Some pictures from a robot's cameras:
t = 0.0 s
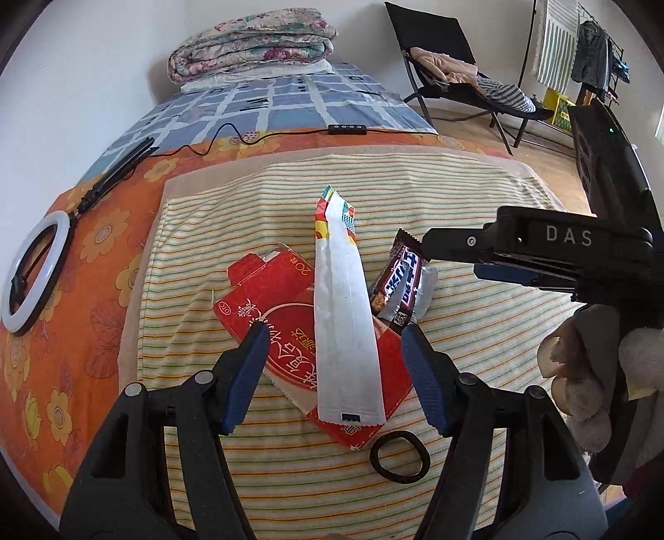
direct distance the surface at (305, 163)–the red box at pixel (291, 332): 22.0 cm.
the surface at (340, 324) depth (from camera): 14.4 cm.
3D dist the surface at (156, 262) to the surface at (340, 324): 19.5 cm.
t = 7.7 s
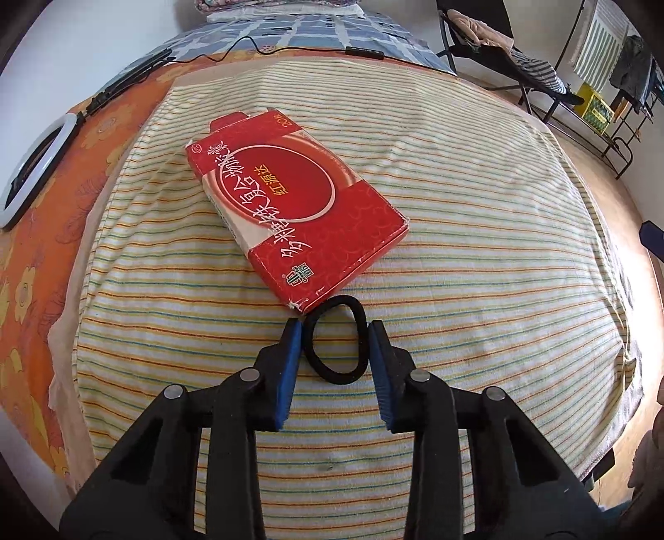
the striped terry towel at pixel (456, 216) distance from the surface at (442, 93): 21.5 cm.
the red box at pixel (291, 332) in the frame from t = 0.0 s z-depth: 15.8 cm.
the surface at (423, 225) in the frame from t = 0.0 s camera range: 25.0 cm.
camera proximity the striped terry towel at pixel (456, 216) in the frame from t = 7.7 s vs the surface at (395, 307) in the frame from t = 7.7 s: The surface at (395, 307) in the frame from t = 7.7 s.
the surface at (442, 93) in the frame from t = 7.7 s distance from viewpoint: 25.7 cm.
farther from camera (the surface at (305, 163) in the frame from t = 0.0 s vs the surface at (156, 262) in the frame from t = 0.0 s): The surface at (305, 163) in the frame from t = 0.0 s.
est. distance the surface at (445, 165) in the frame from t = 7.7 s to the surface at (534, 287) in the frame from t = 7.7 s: 12.3 cm.
